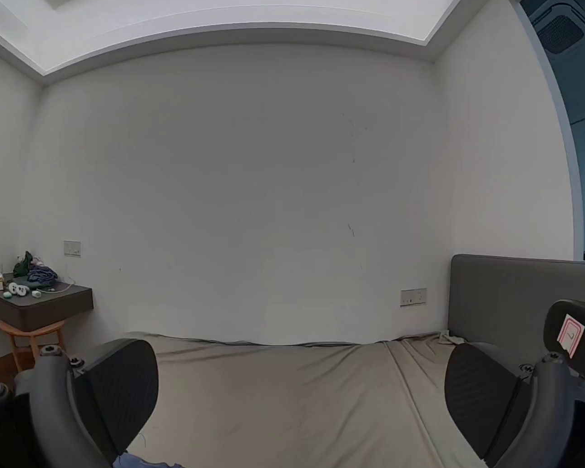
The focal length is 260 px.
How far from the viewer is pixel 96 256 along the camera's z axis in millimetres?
1330

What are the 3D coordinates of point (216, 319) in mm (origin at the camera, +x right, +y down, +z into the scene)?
(-421, 478, 1354)

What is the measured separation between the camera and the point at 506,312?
2.848 ft

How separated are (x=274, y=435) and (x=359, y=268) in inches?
37.89

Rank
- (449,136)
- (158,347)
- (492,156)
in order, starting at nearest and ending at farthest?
(492,156) → (158,347) → (449,136)

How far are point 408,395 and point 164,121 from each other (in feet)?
6.086

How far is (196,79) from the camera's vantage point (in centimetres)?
135.1

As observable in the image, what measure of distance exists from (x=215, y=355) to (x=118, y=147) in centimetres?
134.8

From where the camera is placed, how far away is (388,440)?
22.76 inches

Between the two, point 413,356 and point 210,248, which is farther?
point 210,248

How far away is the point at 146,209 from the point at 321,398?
131.2cm

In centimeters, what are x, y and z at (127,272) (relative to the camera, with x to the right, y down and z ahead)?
(-98.6, 24.2, 133.8)

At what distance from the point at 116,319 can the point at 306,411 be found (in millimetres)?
1286

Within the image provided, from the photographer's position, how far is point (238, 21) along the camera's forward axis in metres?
1.180

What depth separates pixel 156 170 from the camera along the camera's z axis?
134.4 centimetres

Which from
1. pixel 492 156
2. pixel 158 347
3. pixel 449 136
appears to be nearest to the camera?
pixel 492 156

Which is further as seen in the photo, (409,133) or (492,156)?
(409,133)

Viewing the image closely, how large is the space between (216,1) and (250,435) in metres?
2.040

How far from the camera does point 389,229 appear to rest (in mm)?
1392

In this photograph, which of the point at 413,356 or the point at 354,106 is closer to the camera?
the point at 413,356

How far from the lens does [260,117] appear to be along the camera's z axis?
4.491 ft

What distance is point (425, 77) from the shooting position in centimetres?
140.9

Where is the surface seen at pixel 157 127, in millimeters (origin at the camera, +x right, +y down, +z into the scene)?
(-823, -628, 1343)
